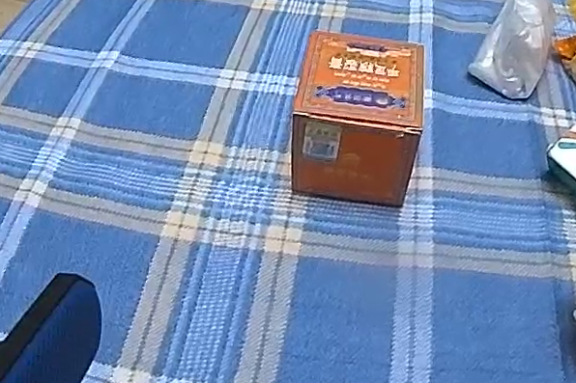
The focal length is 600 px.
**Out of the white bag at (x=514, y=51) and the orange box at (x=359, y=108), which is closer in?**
the orange box

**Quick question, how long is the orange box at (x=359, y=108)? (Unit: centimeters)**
6 centimetres

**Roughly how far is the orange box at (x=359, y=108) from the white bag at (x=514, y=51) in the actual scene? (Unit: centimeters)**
10 centimetres

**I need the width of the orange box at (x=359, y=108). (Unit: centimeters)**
4 centimetres

